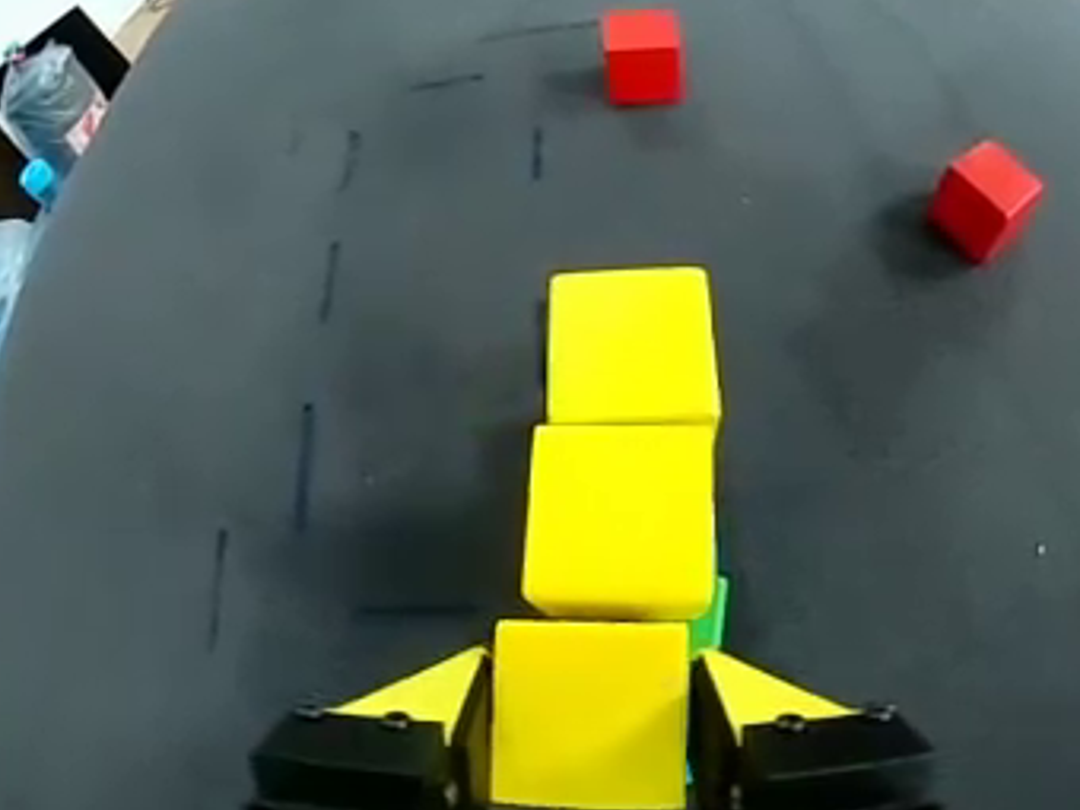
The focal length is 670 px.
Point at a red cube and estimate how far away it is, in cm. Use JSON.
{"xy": [640, 39], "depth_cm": 24.3}
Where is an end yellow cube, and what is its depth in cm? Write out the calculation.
Position in the image: (617, 535)
Edges: (619, 427), (619, 617)
Size in pixels = 617 - 427 = 190 px
True size: about 3.2 cm
Depth = focal length * true size / size in pixels = 670 * 3.2 / 190 = 11.3 cm
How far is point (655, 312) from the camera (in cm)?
12.2
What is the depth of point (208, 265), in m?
0.256
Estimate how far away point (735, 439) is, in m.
0.205
